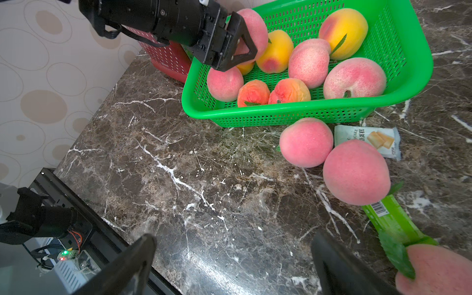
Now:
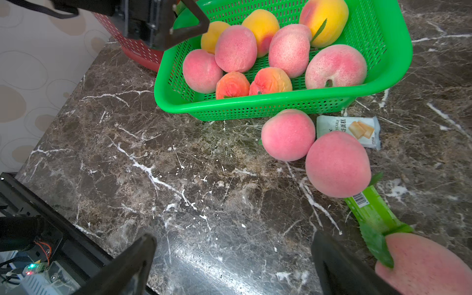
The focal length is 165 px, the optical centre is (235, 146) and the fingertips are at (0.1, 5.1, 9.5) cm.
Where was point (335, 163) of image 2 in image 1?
[353, 170]
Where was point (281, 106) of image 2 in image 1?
[299, 114]
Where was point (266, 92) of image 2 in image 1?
[285, 101]
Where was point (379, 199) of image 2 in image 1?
[399, 209]
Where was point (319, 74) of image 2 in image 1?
[337, 85]
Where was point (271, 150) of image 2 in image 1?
[289, 156]
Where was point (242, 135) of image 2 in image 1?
[260, 142]
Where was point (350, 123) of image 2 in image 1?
[368, 132]
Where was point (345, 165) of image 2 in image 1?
[363, 172]
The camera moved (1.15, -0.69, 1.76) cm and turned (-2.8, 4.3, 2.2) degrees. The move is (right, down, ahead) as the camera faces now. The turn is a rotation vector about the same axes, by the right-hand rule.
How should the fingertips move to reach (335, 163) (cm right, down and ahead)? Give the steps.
Match in image 1: (353, 170)
Lens distortion: small
With the camera's turn undone = (353, 170) rotated by (2.8, -4.3, -2.2) degrees = (335, 157)
Parallax in y = 157 - 163 = -6 px, too small to triangulate
Depth by eye: about 19.5 cm
Right of the camera: about 11.8 cm
Down from the camera: about 1.8 cm
Offset = (right, down, depth) - fingertips = (11.8, 1.8, 19.5) - (0.1, 5.1, 9.5) = (11.7, -3.3, 10.0) cm
Between the fingers? no
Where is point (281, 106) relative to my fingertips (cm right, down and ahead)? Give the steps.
Match in image 1: (299, 114)
Lens distortion: small
With the camera's turn undone = (299, 114) rotated by (2.8, -4.3, -2.2) degrees = (284, 104)
Parallax in x = 284 - 281 = 3 px, too small to triangulate
Depth by eye: about 26.2 cm
Right of the camera: about 7.3 cm
Down from the camera: about -5.9 cm
Offset = (right, down, depth) - fingertips = (7.3, -5.9, 26.2) - (0.1, 5.1, 9.5) = (7.2, -11.0, 16.7) cm
Between the fingers? no
